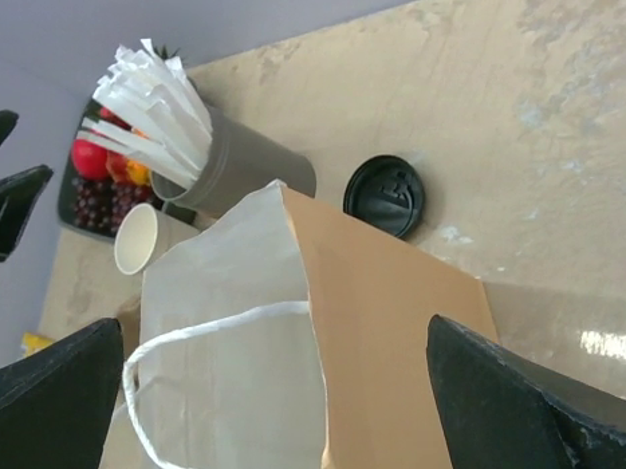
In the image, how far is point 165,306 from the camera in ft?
1.045

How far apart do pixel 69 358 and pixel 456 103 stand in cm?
48.6

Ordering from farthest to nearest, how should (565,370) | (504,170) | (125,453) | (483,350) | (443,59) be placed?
(125,453), (443,59), (504,170), (565,370), (483,350)

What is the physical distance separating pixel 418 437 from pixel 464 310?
5.69 inches

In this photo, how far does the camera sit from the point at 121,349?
14.4cm

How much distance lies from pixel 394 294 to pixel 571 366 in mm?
189

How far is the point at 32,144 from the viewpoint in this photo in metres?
1.005

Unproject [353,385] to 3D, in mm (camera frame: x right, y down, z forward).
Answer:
(19, 70, 243)

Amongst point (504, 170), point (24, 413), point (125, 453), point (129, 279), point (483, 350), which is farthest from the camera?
point (129, 279)

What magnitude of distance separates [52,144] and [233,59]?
19.06 inches

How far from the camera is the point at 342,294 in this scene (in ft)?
0.863

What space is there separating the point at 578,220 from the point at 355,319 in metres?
0.256

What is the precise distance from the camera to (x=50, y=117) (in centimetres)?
103.1

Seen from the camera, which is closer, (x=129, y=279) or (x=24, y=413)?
(x=24, y=413)

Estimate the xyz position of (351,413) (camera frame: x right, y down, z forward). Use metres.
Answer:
(0.017, 0.081, 0.235)

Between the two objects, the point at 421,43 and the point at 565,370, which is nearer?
the point at 565,370

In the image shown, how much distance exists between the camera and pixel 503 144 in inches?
19.16

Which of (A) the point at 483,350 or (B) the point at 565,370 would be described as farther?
(B) the point at 565,370

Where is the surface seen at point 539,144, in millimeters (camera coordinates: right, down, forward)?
(193, -77, 467)

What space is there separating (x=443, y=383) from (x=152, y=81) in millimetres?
439

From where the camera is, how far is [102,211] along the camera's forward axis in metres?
0.831

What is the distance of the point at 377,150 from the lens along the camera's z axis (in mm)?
575

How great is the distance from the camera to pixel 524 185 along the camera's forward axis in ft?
1.528
